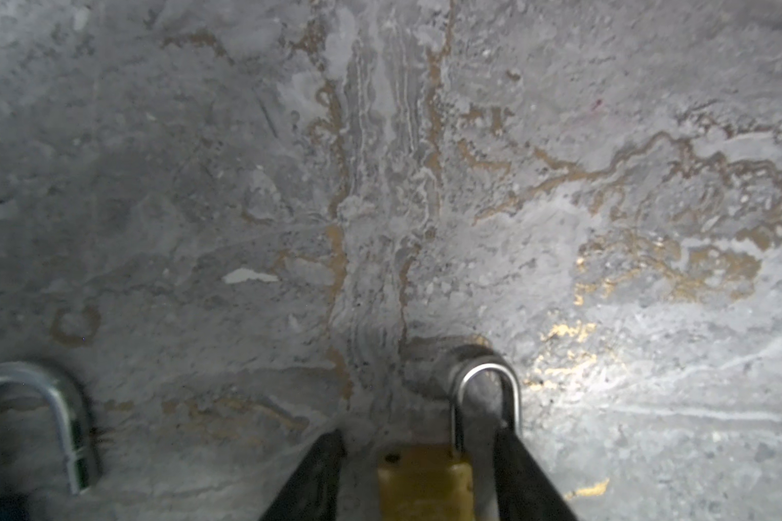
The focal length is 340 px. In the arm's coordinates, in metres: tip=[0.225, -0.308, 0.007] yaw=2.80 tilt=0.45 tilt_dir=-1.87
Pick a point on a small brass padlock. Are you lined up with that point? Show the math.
Small brass padlock: at (425, 502)
Spot straight below the gripper: (416, 463)
Gap right in the picture ≈ 0.001 m
Gap up in the picture ≈ -0.007 m
Picture right, in the arm's axes = (cos(yaw), sin(yaw)) = (cos(2.80), sin(2.80)) = (-0.942, 0.335)
Picture up, in the arm's axes = (-sin(yaw), cos(yaw)) = (-0.335, -0.942)
Move = gap right × picture right + gap up × picture up = 0.001 × (-0.942, 0.335) + (-0.007) × (-0.335, -0.942) = (0.001, 0.007) m
Goal = tip + move = (0.225, -0.308) + (0.001, 0.007) = (0.226, -0.301) m
Length of the move = √(0.001² + 0.007²) = 0.007 m
Lined up (within 0.02 m)? 0.007 < 0.02, so yes
